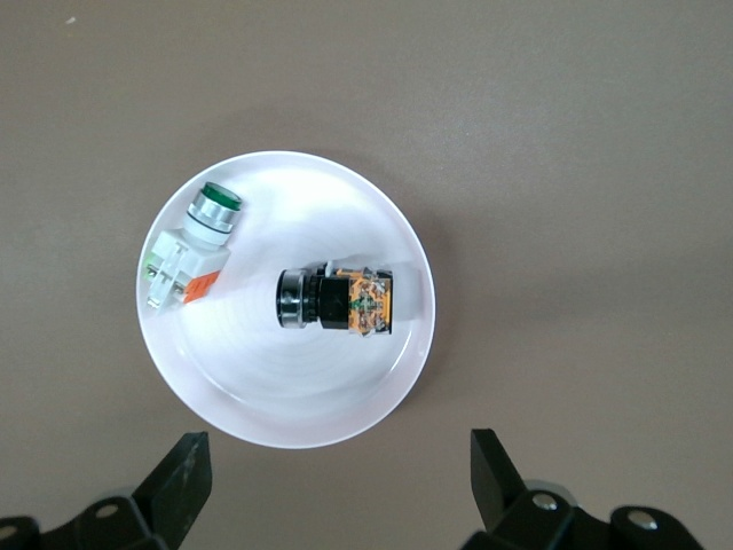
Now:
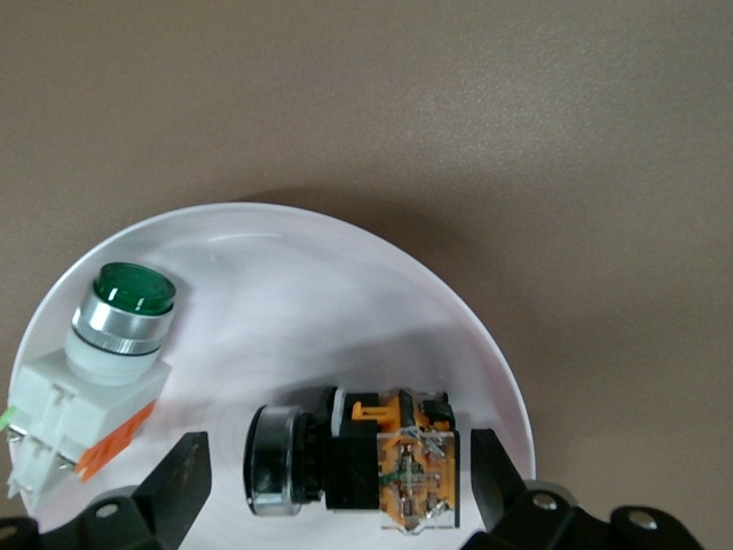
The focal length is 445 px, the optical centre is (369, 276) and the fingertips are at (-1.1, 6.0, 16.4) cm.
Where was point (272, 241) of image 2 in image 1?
[298, 177]
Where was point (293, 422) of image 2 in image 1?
[303, 277]
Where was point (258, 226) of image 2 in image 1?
[291, 168]
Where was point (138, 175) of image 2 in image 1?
[221, 137]
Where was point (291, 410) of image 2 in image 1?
[301, 272]
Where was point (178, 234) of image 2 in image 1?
[245, 169]
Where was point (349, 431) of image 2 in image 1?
[335, 277]
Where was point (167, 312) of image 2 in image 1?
[238, 210]
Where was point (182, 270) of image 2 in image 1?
[244, 193]
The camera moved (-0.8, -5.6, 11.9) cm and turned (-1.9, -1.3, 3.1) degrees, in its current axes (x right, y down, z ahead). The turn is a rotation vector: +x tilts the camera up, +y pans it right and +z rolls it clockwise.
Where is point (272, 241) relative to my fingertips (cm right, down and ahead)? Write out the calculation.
Match in image 1: (298, 177)
Lens distortion: small
Without the rotation = (298, 177) rotated by (1.9, 1.3, -3.1) degrees = (302, 166)
Disparity in y = 166 − 241 = -75 px
Pixels from centre = 166 − 276 = -110 px
Depth = (focal length × move down − pixels from centre × move ahead) / disparity = (445 × (-5.6) − (-110) × 11.9) / (-75) = (-2492 − (-1309)) / (-75) = -1183 / (-75) = 15.8 cm
Right of the camera = (x − centre x) × depth / focal length = (272 − 369) × 15.8 / 445 = -3.4 cm
Down from the camera = (y − centre y) × depth / focal length = (241 − 276) × 15.8 / 445 = -1.2 cm
From the fingertips = (right, down, depth) − fingertips = (-3.4, -1.2, 15.8) − (-1.1, 6.0, 16.4) = (-2.3, -7.2, -0.6) cm
If I closed now, would that point be between the fingertips? no
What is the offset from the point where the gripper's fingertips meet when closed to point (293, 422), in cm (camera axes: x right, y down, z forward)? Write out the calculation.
Match in image 1: (303, 277)
Lens distortion: small
Without the rotation = (303, 277) rotated by (1.9, 1.3, -3.1) degrees = (313, 266)
Disparity in y = 266 − 422 = -156 px
Pixels from centre = 266 − 276 = -10 px
Depth = (focal length × move down − pixels from centre × move ahead) / disparity = (445 × (-5.6) − (-10) × 11.9) / (-156) = (-2492 − (-119)) / (-156) = -2373 / (-156) = 15.2 cm
Right of the camera = (x − centre x) × depth / focal length = (293 − 369) × 15.2 / 445 = -2.6 cm
Down from the camera = (y − centre y) × depth / focal length = (422 − 276) × 15.2 / 445 = 5.0 cm
From the fingertips = (right, down, depth) − fingertips = (-2.6, 5.0, 15.2) − (-1.1, 6.0, 16.4) = (-1.5, -1.0, -1.2) cm
If I closed now, would that point be between the fingertips? maybe
